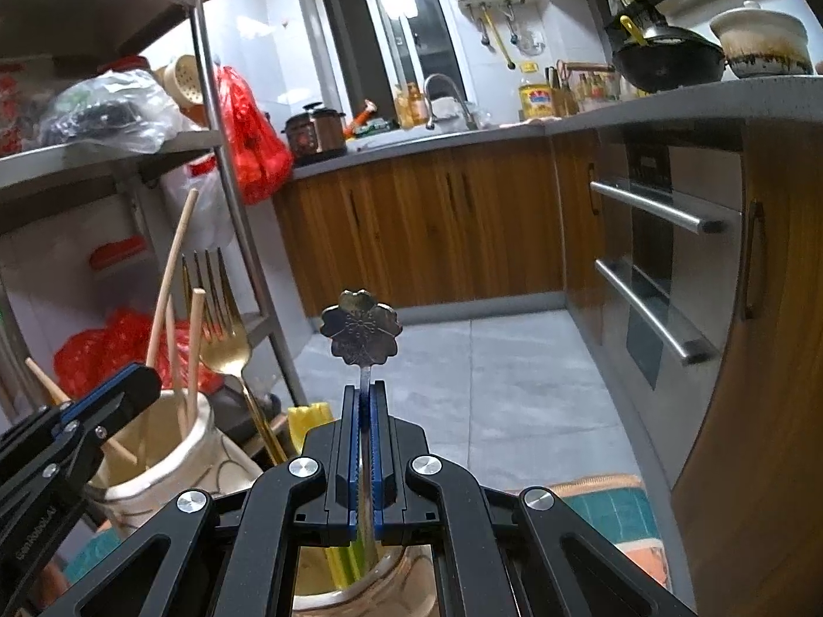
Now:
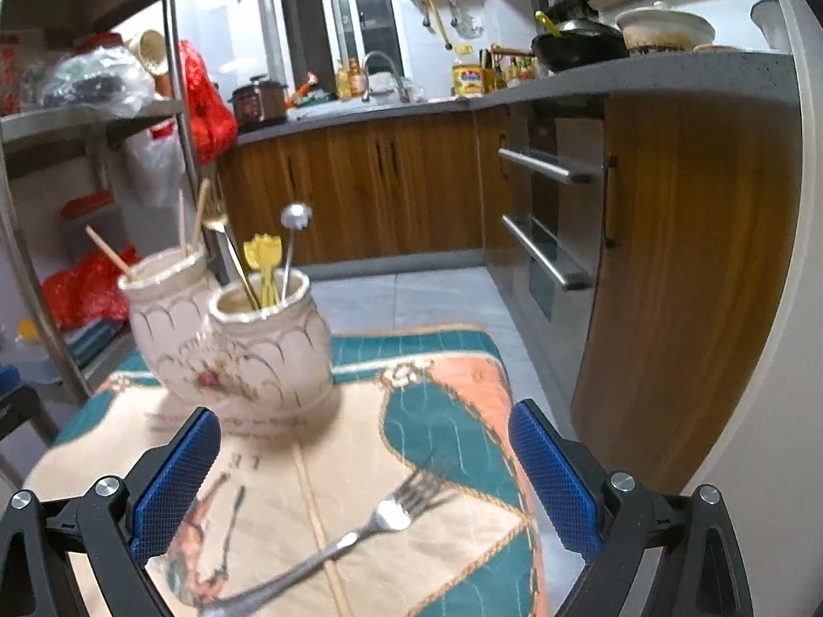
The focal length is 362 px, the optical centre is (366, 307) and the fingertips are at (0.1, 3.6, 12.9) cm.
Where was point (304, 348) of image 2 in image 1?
[397, 614]
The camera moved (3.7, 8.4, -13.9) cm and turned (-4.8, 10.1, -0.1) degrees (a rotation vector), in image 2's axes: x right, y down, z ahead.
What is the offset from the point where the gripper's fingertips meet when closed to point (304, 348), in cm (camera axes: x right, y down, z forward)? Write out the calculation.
Same point in image 1: (397, 614)
Lens distortion: too large to triangulate
Estimated depth ≈ 25.4 cm
Right of the camera = (x − centre x) × depth ÷ focal length = (304 − 366) × 25.4 ÷ 362 = -4.4 cm
Down from the camera = (y − centre y) × depth ÷ focal length = (348 − 307) × 25.4 ÷ 362 = 2.9 cm
From the fingertips = (right, down, depth) − fingertips = (-4.4, 2.9, 25.4) − (0.1, 3.6, 12.9) = (-4.5, -0.7, 12.5) cm
Between the fingers? no
